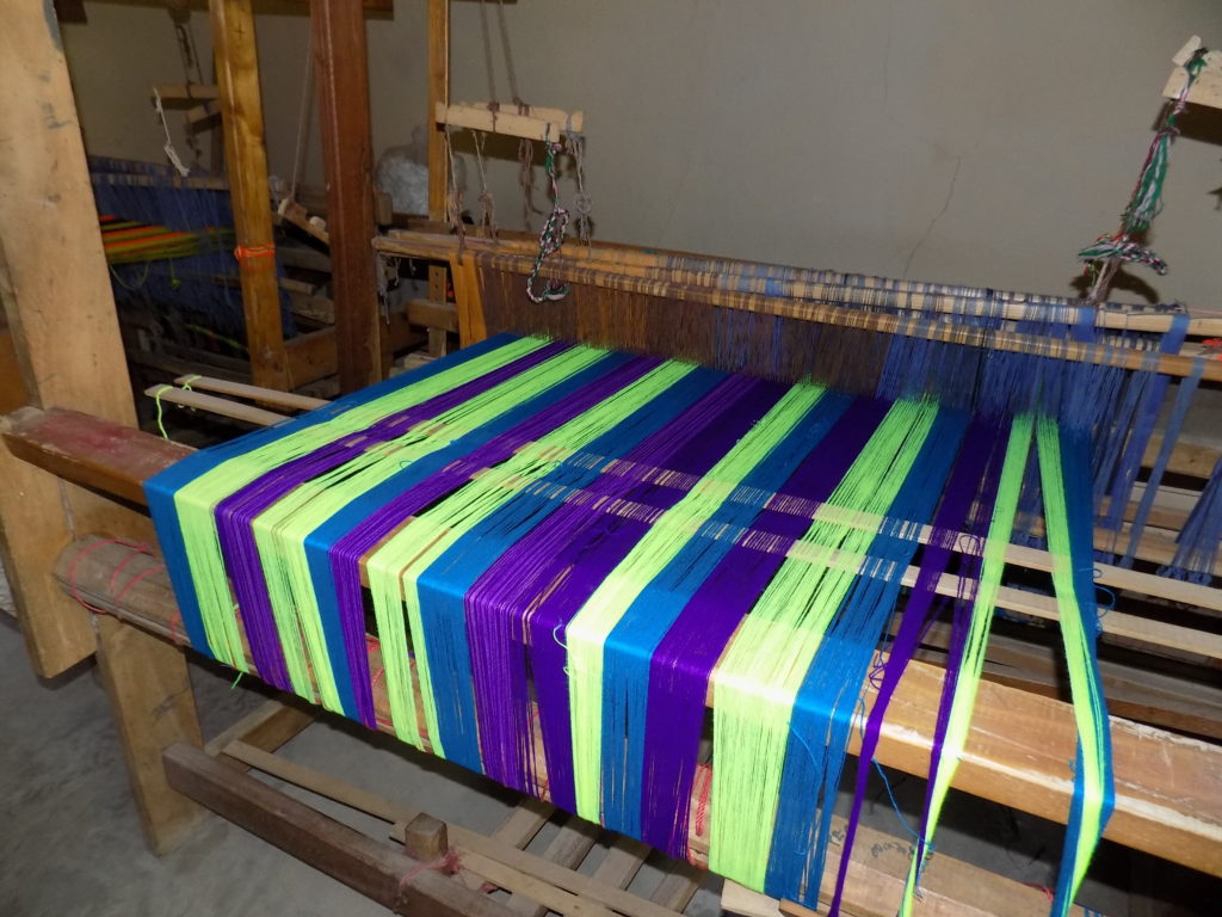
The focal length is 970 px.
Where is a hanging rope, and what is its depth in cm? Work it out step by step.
Position in the image: (550, 235)
Opposite edges: (545, 301), (556, 143)
Span in pixels = √((556 - 545)² + (301 - 143)²) = 158 px
Physical span ≈ 30.6 cm
Distance = focal length · physical span / span in pixels = 970 · 30.6 / 158 = 187.9 cm
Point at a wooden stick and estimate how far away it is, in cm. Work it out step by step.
Position in the image: (252, 393)
Opposite edges: (174, 379), (328, 404)
Span in pixels = √((328 - 174)² + (404 - 379)²) = 156 px
Physical span ≈ 26.4 cm
Distance = focal length · physical span / span in pixels = 970 · 26.4 / 156 = 164.2 cm
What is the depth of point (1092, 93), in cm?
271.2
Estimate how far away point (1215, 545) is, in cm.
155.9
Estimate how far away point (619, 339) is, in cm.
196.0
